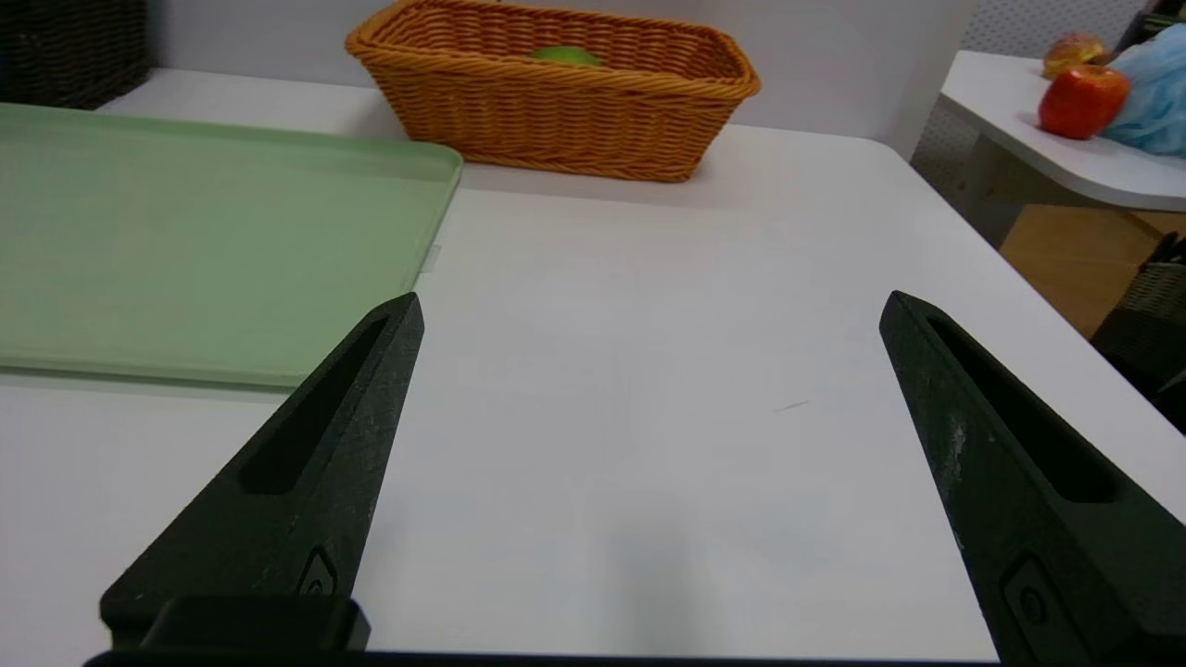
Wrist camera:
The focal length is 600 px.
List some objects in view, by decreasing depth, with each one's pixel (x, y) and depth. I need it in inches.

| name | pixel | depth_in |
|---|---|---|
| black wicker basket | [1143, 337] | 46.7 |
| red apple | [1083, 100] | 25.7 |
| green fruit | [562, 54] | 18.7 |
| brown wicker basket | [461, 75] | 15.8 |
| green tray | [132, 246] | 13.2 |

